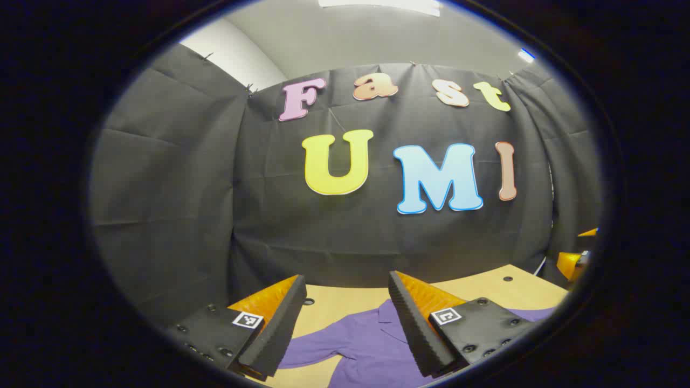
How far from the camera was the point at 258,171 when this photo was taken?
2.981ft

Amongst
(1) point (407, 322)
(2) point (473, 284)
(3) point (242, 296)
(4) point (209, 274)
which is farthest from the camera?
(3) point (242, 296)

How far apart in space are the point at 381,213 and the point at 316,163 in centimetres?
41.5

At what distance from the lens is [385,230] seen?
0.706 metres

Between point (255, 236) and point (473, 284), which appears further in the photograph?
point (255, 236)

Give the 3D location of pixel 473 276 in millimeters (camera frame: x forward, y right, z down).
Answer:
(580, 627, 433)

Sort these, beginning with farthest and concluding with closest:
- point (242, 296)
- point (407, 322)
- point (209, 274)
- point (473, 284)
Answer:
point (242, 296)
point (209, 274)
point (473, 284)
point (407, 322)

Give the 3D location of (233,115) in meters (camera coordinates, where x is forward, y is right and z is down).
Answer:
(0.956, -0.827, -0.704)

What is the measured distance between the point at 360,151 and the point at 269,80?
2057 mm

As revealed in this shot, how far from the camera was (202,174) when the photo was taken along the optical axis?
730mm

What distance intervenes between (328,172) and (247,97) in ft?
3.889

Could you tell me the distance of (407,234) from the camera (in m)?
0.681

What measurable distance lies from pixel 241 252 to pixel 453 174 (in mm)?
1229

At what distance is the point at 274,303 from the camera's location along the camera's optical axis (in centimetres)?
9.2

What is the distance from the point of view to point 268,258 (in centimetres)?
82.0

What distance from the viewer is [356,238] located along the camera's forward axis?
731mm

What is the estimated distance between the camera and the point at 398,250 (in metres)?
0.683

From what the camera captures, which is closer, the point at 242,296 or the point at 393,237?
the point at 393,237

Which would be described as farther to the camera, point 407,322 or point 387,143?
point 387,143

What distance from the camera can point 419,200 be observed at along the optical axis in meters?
0.681

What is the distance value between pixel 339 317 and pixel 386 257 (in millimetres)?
357

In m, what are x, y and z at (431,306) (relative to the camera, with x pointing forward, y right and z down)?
(0.077, 0.055, 0.077)

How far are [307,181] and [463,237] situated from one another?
0.794m
